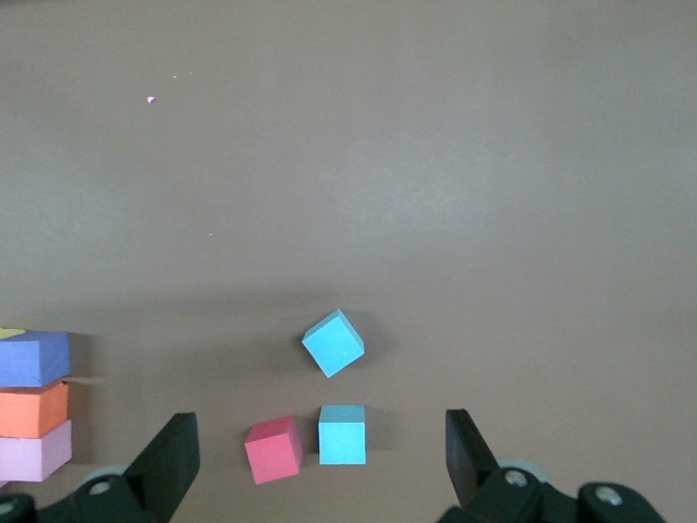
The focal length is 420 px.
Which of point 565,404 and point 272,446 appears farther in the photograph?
point 565,404

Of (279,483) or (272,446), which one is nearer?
(272,446)

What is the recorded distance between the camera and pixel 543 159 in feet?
1.94

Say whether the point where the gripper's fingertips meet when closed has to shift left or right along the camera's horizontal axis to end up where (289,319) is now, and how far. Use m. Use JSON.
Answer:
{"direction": "left", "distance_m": 0.078}

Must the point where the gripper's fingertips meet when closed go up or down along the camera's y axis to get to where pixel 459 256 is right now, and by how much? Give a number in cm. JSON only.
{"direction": "up", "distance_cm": 6.9}

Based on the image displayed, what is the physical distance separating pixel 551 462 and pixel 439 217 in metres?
0.40

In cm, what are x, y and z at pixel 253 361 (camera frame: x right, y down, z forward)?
(-14.2, 14.2, 61.0)

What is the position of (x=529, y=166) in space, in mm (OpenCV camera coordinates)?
(252, -137, 592)

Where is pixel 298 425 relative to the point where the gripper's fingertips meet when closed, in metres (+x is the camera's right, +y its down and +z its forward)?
(-0.066, 0.178, 0.453)

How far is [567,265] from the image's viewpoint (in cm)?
60.2

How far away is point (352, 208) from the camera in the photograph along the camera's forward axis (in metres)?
0.60

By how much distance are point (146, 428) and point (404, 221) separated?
48.4 centimetres

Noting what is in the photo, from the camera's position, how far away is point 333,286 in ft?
1.98

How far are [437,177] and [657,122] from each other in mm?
319

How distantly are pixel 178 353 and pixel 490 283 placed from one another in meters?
0.46

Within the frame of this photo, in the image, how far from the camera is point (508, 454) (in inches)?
24.45

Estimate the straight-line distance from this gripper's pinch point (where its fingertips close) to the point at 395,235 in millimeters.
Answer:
452

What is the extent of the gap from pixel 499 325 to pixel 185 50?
1.929ft

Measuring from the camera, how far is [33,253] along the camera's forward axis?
0.60 metres

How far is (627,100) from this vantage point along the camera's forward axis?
58.5 cm

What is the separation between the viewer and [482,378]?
61.3 cm

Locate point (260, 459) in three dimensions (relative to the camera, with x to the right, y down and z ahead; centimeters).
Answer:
(-12.1, 26.2, 56.1)

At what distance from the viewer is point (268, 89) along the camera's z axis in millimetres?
584

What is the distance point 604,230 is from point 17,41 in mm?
863
